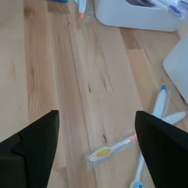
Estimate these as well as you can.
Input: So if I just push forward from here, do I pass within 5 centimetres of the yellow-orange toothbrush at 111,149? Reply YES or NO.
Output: NO
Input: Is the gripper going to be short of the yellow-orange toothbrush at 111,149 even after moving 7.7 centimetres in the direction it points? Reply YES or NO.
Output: YES
